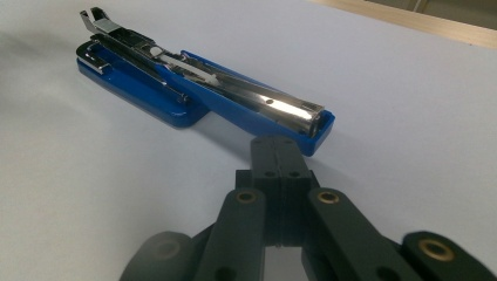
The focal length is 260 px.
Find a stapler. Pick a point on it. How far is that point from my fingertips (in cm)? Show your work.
Where the fingertips would meet: at (268, 155), depth: about 11.2 cm
Stapler: at (176, 84), depth: about 16.2 cm
Ahead = object depth - fingertip depth = 16.2 - 11.2 = 5.0 cm
Right of the fingertips: about -5.5 cm
Down from the fingertips: about -4.2 cm
Total distance = sqrt(ahead^2 + right^2 + down^2) = sqrt(5.0^2 + (-5.5)^2 + (-4.2)^2) = 8.5 cm
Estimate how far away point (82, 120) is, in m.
0.177
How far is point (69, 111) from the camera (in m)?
0.182
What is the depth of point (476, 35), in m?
0.286
